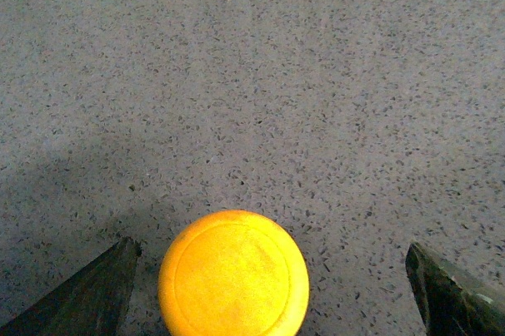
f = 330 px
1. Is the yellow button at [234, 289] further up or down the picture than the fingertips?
down
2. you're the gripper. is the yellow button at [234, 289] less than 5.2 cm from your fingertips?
yes
